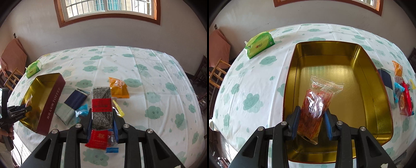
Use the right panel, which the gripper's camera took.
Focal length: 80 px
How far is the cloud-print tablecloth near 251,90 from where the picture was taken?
0.177m
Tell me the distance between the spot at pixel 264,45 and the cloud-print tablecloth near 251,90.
0.201m
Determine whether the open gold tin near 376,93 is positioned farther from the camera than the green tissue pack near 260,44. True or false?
False
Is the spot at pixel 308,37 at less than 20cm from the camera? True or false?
False
